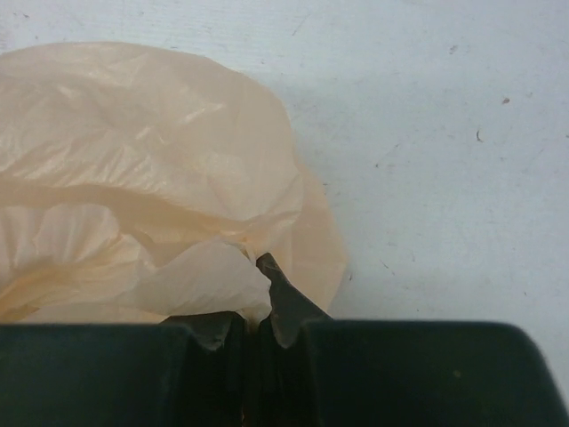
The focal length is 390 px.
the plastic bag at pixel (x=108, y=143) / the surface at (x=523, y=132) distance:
238 millimeters
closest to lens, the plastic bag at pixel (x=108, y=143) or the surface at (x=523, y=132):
the plastic bag at pixel (x=108, y=143)
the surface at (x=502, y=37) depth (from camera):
252 millimeters
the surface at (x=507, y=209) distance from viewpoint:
239 millimeters
